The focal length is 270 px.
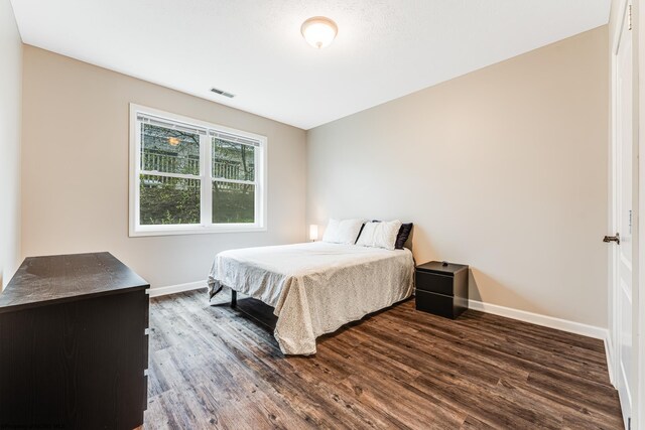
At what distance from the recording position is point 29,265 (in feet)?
5.98

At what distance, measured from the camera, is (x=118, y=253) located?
10.5 ft

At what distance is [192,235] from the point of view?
3805mm

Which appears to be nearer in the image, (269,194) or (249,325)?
(249,325)

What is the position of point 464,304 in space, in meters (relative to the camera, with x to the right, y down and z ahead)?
(1.56, 0.99, 3.02)

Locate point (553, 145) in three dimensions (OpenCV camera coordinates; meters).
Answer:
(2.17, -0.65, 2.58)

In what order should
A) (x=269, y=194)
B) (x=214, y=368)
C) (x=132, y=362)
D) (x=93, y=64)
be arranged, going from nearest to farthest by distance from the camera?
(x=132, y=362) → (x=214, y=368) → (x=93, y=64) → (x=269, y=194)

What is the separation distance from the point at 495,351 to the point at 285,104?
379 centimetres

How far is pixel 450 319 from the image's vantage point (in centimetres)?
280

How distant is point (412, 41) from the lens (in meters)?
2.55

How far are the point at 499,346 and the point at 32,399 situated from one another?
284cm

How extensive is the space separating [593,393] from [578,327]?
1.03 meters

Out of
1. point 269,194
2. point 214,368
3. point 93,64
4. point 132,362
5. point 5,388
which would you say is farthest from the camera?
point 269,194

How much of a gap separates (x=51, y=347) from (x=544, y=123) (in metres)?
3.83

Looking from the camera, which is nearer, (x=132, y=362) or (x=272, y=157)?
(x=132, y=362)

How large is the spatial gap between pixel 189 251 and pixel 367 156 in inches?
114

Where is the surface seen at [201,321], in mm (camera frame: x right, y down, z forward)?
(-1201, 1056, 2719)

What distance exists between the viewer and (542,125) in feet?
8.67

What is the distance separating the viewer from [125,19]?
2.30 m

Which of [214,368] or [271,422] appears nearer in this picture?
[271,422]

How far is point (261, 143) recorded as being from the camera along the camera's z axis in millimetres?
4617

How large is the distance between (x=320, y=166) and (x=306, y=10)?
2.91 meters

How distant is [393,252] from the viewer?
3363 millimetres
